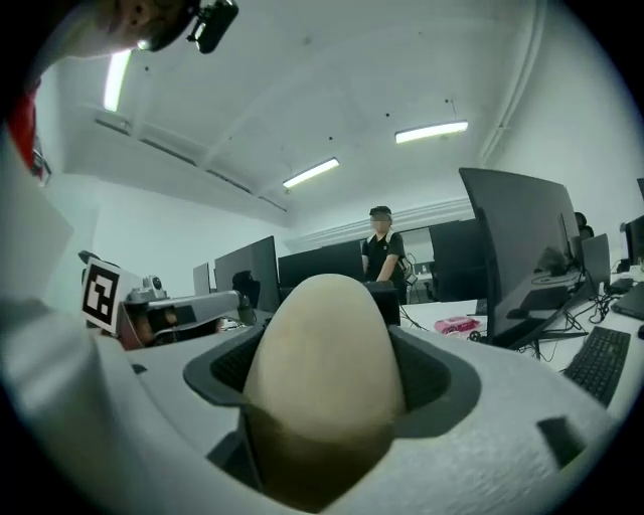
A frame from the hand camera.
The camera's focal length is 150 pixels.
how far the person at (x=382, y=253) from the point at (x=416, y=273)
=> around 2.10 meters
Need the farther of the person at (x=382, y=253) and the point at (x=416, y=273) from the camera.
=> the point at (x=416, y=273)
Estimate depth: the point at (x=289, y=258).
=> around 1.03 meters
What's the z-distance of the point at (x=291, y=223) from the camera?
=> around 4.76 meters
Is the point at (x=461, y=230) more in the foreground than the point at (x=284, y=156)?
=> yep
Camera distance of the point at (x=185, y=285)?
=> around 2.02 meters
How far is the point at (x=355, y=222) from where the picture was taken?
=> around 3.32 meters
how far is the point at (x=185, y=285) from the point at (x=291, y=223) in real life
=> around 3.38 meters
